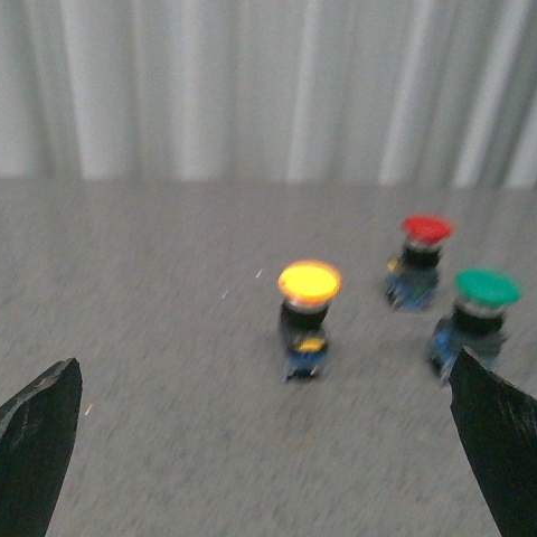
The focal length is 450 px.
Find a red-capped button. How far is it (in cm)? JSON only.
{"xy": [426, 228], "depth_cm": 35.7}
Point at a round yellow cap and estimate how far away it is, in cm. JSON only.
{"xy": [308, 282], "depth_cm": 28.6}
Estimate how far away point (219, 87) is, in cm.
63.8
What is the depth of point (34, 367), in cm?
32.2
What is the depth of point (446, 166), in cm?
68.6
